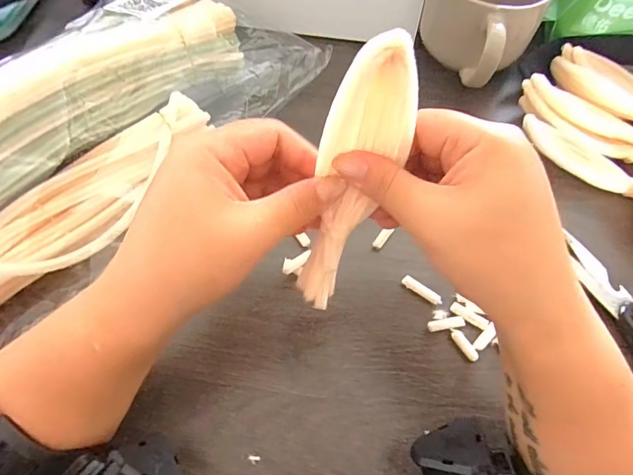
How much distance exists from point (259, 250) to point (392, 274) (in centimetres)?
14.5

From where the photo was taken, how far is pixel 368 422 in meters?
0.261

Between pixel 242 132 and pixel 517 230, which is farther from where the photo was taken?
pixel 242 132

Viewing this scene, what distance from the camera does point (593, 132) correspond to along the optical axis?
36.5 centimetres

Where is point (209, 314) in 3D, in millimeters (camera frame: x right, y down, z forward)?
(-75, 54, 290)

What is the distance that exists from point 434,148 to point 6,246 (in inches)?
11.13

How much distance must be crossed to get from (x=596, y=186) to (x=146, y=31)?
38.9 cm

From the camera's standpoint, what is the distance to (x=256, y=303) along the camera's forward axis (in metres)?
0.297

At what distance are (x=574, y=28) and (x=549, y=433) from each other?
39.7 centimetres

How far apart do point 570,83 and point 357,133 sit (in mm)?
308

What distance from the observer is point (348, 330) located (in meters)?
0.289

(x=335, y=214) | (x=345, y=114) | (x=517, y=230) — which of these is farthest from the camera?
(x=335, y=214)

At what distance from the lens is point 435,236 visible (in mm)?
182

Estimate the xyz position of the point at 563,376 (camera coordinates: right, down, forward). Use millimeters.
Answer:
(107, 60, 173)

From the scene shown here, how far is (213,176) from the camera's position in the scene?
0.192 metres

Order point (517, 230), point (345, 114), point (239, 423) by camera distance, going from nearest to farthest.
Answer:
1. point (517, 230)
2. point (345, 114)
3. point (239, 423)

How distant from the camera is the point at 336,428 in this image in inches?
10.18

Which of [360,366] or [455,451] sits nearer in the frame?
[455,451]

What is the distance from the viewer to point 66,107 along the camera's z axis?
11.03 inches

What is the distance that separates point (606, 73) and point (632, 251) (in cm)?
18.3

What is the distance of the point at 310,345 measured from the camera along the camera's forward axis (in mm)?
283

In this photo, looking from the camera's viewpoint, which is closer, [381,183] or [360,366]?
[381,183]

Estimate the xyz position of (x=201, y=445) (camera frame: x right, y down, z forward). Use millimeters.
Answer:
(-70, 127, 252)
